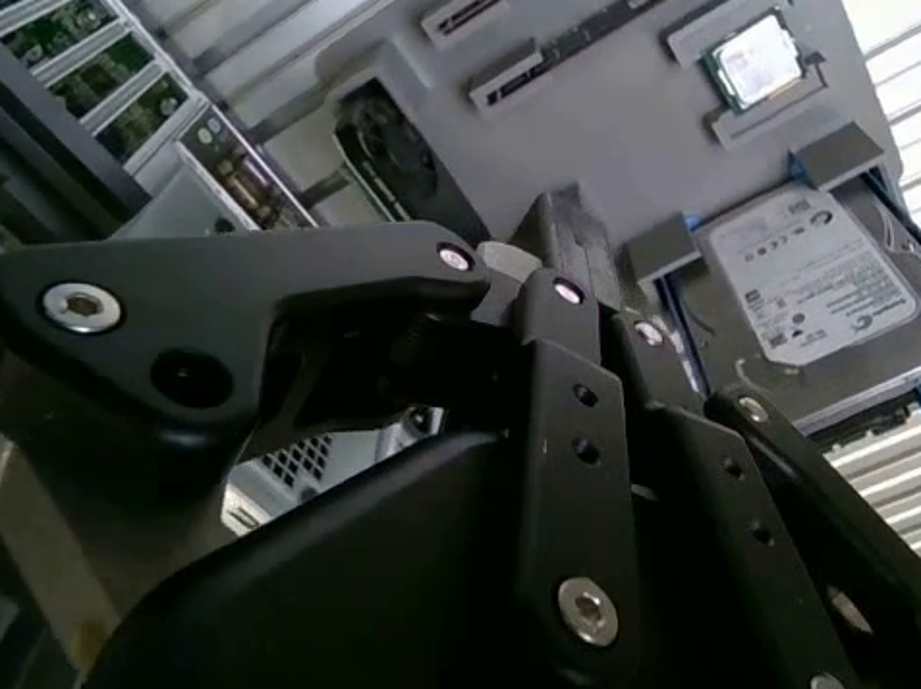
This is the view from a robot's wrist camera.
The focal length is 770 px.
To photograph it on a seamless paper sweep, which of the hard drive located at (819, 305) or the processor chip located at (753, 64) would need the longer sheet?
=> the hard drive
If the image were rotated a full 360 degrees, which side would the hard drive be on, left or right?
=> right
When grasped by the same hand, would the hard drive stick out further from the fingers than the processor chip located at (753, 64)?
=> yes
